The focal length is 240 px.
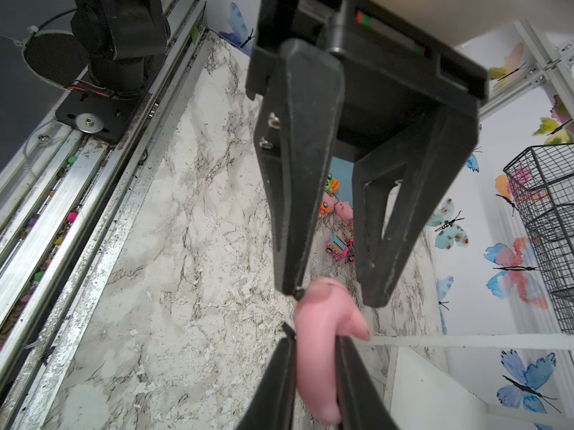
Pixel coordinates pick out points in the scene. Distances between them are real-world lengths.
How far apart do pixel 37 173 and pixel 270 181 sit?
1.194 feet

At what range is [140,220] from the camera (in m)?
0.364

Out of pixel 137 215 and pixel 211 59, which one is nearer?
pixel 137 215

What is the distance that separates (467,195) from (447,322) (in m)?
0.326

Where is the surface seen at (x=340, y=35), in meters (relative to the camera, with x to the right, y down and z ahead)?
(0.017, -0.054, 0.077)

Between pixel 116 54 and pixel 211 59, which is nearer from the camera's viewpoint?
pixel 116 54

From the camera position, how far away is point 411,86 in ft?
0.260

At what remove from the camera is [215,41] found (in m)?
0.554

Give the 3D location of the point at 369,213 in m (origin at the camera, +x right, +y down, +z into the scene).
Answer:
(0.043, -0.001, 0.122)

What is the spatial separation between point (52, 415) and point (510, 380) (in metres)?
0.716

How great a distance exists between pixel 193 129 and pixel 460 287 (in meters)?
0.700

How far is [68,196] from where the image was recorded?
33.3cm

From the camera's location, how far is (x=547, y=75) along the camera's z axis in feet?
1.702

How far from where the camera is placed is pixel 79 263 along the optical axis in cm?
32.2

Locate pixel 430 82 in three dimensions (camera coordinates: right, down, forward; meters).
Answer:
(0.051, -0.043, 0.081)

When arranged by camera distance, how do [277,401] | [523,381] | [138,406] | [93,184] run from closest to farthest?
[277,401]
[138,406]
[93,184]
[523,381]

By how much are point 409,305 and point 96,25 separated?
69.6 cm

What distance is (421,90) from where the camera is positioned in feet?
0.262

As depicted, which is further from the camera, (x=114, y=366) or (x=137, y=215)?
(x=137, y=215)

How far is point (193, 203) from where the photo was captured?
0.406 m

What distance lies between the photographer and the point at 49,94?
0.357 m

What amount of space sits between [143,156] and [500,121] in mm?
843

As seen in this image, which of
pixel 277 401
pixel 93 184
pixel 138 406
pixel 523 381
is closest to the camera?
pixel 277 401
